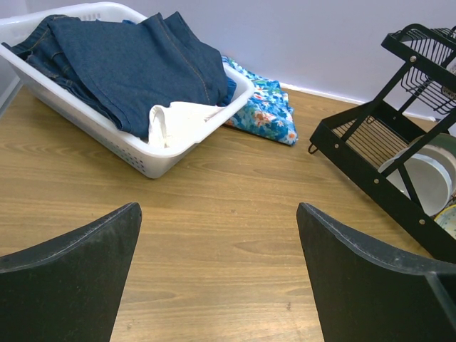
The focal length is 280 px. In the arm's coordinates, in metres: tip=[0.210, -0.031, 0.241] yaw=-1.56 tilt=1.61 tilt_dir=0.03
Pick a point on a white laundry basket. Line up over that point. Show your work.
White laundry basket: at (141, 154)
Where the gripper would land: (168, 323)
Gap right in the picture ≈ -0.065 m
Gap up in the picture ≈ 0.154 m
Picture right, in the arm's axes = (cos(yaw), sin(yaw)) = (cos(-1.56), sin(-1.56)) = (0.011, -1.000)
Picture up, in the arm's axes = (-sin(yaw), cos(yaw)) = (1.000, 0.011)
Move = gap right * picture right + gap up * picture up = -0.065 * (0.011, -1.000) + 0.154 * (1.000, 0.011) = (0.153, 0.067) m
New position = tip + move = (0.210, -0.031) + (0.153, 0.067) = (0.363, 0.036) m
Length of the move = sqrt(0.153^2 + 0.067^2) = 0.167 m
Already lined up (within 0.02 m)? 0.167 >= 0.02, so no
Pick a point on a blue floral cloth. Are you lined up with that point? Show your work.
Blue floral cloth: at (266, 115)
Where the gripper would land: (168, 323)
Gap right in the picture ≈ 0.130 m
Gap up in the picture ≈ 0.364 m
Picture right, in the arm's axes = (cos(yaw), sin(yaw)) = (cos(-1.56), sin(-1.56)) = (0.011, -1.000)
Picture up, in the arm's axes = (-sin(yaw), cos(yaw)) = (1.000, 0.011)
Move = gap right * picture right + gap up * picture up = 0.130 * (0.011, -1.000) + 0.364 * (1.000, 0.011) = (0.365, -0.126) m
New position = tip + move = (0.210, -0.031) + (0.365, -0.126) = (0.575, -0.157) m
Length of the move = sqrt(0.365^2 + (-0.126)^2) = 0.386 m
Lined up (within 0.02 m)? 0.386 >= 0.02, so no
